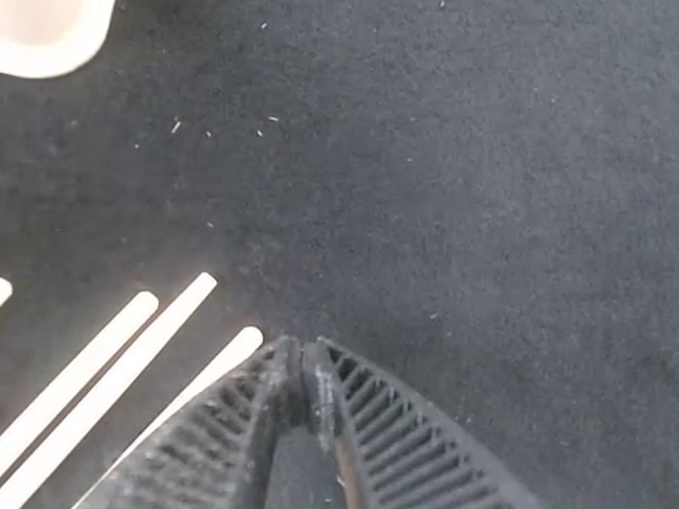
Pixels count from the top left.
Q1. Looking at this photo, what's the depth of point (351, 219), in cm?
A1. Roughly 16.8 cm

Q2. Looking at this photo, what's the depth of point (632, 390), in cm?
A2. Roughly 16.6 cm

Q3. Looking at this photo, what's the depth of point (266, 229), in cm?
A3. Roughly 16.4 cm

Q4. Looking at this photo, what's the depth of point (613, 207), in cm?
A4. Roughly 18.1 cm

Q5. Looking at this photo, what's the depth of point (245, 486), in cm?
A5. Roughly 9.3 cm

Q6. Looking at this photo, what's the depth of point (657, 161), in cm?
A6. Roughly 18.8 cm

